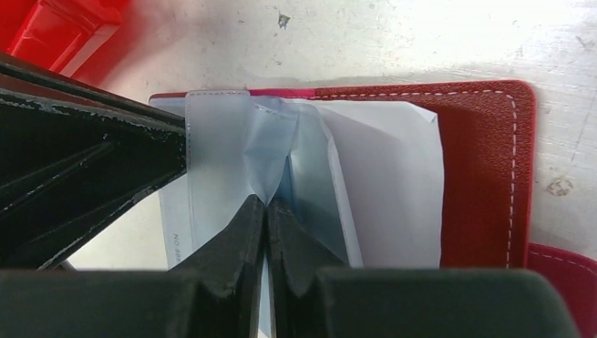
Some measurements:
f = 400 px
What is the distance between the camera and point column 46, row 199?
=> 0.113 m
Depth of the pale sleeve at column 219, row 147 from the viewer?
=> 0.145 m
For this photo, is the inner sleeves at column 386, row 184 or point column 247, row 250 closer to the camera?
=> point column 247, row 250
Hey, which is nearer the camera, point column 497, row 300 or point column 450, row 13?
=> point column 497, row 300
